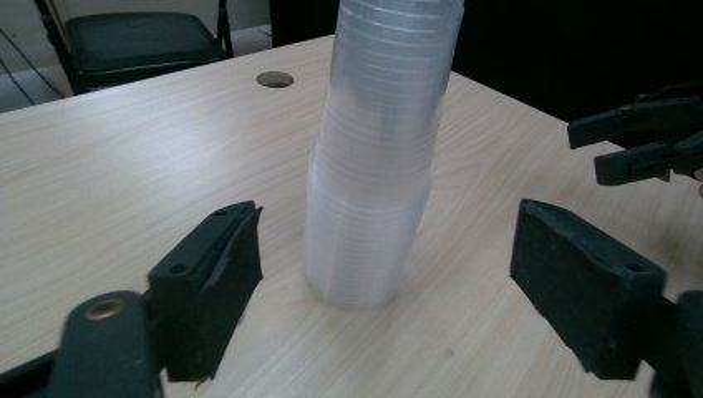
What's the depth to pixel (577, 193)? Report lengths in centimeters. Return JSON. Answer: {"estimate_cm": 37.3}
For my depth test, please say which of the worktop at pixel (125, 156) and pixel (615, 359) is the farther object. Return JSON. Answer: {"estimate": "worktop at pixel (125, 156)"}
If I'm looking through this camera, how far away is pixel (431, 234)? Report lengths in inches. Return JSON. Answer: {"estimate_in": 11.9}
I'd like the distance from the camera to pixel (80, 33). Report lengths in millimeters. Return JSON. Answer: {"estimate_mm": 1005}
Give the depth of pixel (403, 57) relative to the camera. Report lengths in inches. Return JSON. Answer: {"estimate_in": 5.5}
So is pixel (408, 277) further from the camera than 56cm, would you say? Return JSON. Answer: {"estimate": false}
